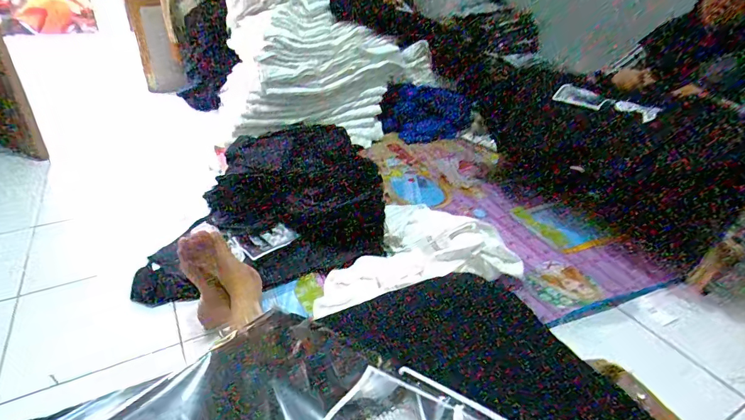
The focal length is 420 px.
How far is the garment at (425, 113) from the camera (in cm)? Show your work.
Edge pixels: (381, 108), (472, 120)
True span ≈ 40.0 cm
Span in the image = √((472 − 381)² + (120 − 108)²) = 92 px
Depth = focal length × true span / span in the image = 420 × 40.0 / 92 = 182.6 cm
